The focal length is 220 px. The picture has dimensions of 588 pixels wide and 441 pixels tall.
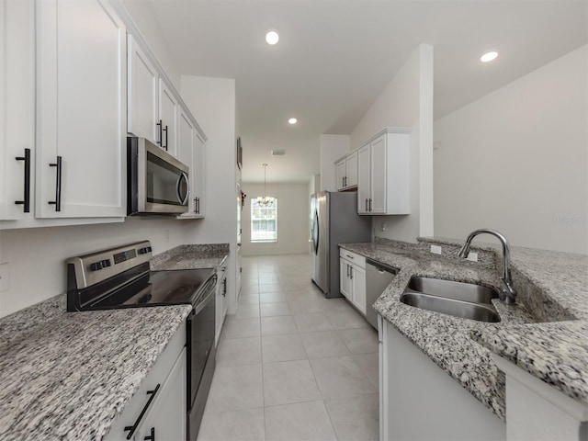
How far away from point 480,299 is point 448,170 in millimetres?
3272

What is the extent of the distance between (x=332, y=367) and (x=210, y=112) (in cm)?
318

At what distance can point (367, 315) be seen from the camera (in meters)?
2.64

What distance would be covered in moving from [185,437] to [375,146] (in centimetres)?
325

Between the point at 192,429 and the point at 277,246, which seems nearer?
the point at 192,429

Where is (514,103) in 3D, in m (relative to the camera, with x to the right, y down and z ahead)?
(2.98, -1.59, 3.04)

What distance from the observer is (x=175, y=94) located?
173 centimetres

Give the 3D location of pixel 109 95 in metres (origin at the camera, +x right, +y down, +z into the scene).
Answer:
(-0.81, -0.55, 0.99)

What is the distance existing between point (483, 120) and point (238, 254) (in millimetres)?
4220

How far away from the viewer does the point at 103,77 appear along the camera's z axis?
37.6 inches

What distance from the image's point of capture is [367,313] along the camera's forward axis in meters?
2.65

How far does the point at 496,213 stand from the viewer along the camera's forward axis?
3.25 metres

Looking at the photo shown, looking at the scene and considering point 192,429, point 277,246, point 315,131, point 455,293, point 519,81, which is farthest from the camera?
point 277,246

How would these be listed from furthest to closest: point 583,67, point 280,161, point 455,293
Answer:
point 280,161 → point 583,67 → point 455,293

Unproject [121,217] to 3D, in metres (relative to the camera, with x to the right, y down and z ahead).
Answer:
(-0.84, -0.02, 1.09)

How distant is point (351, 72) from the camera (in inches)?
112

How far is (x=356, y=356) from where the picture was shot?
2117 mm

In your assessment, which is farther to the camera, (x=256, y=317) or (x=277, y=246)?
(x=277, y=246)

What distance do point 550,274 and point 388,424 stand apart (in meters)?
1.10

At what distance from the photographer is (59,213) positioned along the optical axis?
2.43ft

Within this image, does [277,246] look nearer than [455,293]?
No

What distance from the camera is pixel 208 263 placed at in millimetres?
2150

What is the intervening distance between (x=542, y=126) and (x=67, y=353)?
454 cm
